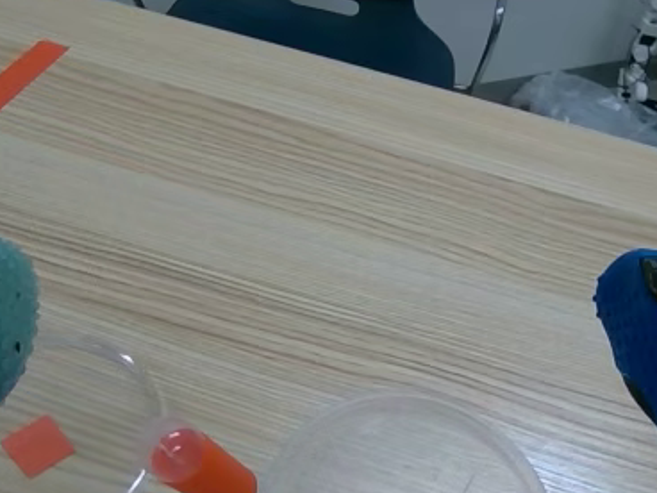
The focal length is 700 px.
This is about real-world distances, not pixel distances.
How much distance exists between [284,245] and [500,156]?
0.486 feet

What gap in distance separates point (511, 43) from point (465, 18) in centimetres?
16.2

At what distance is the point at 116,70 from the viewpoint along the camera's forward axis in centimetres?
43.2

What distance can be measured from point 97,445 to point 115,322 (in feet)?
0.191

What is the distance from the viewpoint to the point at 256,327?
12.40 inches

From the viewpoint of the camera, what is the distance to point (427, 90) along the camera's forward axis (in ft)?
1.474

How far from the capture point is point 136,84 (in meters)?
0.426

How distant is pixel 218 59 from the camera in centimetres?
45.0

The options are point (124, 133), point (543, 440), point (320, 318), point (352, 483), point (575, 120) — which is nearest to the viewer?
point (352, 483)

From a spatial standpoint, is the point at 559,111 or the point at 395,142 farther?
the point at 559,111

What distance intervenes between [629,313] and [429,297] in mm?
234

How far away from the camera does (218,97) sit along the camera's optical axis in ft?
1.391

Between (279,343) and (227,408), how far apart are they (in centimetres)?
3.8

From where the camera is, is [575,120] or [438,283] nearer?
[438,283]

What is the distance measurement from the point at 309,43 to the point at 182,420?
809 mm

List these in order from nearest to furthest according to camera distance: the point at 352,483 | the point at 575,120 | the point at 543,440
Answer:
1. the point at 352,483
2. the point at 543,440
3. the point at 575,120

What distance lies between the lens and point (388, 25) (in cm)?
103.8

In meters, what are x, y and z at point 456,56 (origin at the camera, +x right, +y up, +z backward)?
(0.285, 0.424, -1.546)

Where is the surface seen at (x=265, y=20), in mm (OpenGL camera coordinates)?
(-91, 328, -1028)

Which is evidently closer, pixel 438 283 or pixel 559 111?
pixel 438 283

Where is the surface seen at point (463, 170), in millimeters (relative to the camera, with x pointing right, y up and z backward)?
(78, 44, -400)

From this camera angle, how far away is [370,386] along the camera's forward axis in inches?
11.78

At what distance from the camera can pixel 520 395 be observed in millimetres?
301
